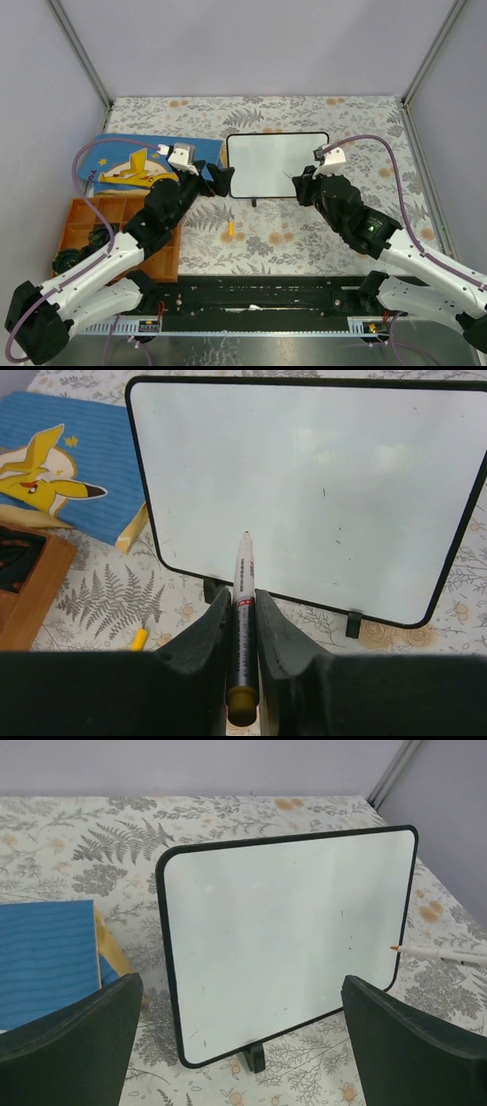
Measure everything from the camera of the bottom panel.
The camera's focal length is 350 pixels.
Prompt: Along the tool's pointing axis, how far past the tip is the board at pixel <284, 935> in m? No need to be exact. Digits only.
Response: 0.14

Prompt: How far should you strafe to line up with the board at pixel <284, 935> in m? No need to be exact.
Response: 0.04 right

